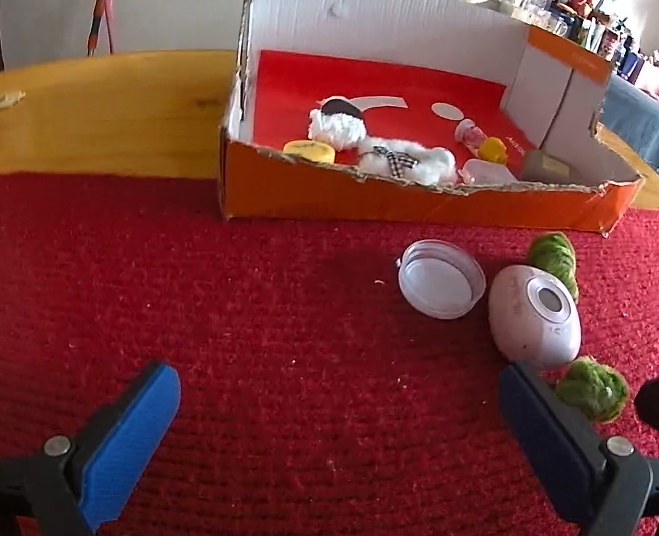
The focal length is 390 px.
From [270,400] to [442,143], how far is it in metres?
0.24

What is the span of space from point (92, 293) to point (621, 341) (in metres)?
0.27

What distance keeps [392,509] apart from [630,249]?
0.865ft

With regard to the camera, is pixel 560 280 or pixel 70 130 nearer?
pixel 560 280

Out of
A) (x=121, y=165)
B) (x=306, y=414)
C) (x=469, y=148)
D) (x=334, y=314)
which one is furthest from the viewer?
(x=469, y=148)

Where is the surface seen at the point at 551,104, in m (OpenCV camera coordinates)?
(0.203, -0.146, 0.284)

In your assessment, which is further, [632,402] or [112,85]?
[112,85]

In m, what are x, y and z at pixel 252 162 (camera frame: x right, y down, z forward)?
(-0.034, -0.045, 0.160)

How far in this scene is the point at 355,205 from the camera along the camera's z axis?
186mm

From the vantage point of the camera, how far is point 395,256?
18.8 cm

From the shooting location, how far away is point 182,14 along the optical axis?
0.97 metres

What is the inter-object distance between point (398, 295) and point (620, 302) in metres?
0.15

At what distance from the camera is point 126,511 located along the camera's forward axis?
0.298ft

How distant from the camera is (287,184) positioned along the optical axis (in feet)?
0.56

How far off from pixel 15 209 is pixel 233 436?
0.18 meters

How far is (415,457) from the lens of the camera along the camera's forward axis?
0.400 feet

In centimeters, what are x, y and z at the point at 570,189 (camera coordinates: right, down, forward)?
(12.5, -3.9, 16.8)

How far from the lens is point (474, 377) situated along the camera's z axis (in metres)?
0.15

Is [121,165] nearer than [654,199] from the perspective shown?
Yes

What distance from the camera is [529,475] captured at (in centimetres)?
11.9

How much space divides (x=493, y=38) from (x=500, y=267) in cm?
26.2

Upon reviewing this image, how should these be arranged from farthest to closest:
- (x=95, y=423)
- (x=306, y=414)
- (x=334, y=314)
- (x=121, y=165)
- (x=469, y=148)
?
(x=469, y=148) → (x=121, y=165) → (x=334, y=314) → (x=306, y=414) → (x=95, y=423)

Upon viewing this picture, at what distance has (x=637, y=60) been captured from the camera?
888 mm
